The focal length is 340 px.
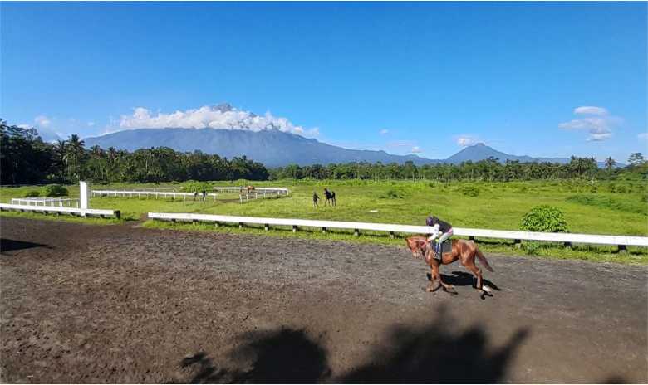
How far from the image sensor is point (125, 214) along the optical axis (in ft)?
77.6

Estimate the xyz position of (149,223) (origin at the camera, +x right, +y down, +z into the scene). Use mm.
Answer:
(-10201, 1817, 19922)

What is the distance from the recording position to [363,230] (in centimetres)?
1692

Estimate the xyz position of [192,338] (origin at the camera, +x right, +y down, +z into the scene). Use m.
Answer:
(-2.53, 2.80, 6.56)

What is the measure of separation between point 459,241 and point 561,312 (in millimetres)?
2526

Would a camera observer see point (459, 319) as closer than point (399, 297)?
Yes

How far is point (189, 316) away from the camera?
7539mm

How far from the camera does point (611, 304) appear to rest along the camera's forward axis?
7.86 m

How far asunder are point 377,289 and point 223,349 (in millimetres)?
4347

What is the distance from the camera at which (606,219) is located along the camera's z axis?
22.3 m

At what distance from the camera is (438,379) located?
5137 mm

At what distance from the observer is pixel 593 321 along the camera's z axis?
22.9 ft

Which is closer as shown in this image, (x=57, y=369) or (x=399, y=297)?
(x=57, y=369)

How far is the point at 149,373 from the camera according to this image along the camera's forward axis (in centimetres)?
541

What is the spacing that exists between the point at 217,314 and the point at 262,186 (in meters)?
55.2

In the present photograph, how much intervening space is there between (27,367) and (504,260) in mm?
12611

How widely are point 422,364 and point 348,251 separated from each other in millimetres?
7784

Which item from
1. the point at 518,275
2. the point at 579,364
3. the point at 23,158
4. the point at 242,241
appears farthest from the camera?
the point at 23,158

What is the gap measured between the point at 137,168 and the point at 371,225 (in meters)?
72.5

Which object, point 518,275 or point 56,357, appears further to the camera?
point 518,275

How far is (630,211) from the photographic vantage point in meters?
26.6

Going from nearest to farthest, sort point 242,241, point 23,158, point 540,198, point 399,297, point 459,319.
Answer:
point 459,319
point 399,297
point 242,241
point 540,198
point 23,158

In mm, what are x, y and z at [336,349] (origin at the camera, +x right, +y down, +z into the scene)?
(213, 2789, 6051)
